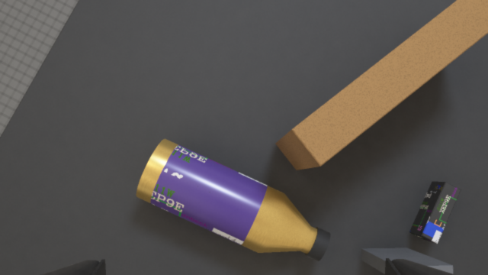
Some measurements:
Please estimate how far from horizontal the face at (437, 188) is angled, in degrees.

90 deg.

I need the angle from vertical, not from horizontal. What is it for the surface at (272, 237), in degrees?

57 deg.

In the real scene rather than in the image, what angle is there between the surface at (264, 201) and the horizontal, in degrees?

33 deg.

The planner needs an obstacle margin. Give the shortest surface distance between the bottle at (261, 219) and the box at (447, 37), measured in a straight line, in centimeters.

3 centimetres.

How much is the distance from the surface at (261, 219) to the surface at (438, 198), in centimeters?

18 centimetres.

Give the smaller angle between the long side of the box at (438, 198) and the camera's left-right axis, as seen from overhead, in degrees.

64 deg.

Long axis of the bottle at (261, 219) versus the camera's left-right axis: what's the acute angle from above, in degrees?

24 deg.

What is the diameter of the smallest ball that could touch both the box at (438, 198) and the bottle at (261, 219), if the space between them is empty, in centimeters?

9 centimetres.

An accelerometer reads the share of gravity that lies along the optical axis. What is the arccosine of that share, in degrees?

6 deg.

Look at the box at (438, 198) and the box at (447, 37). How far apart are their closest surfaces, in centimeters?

10 centimetres.

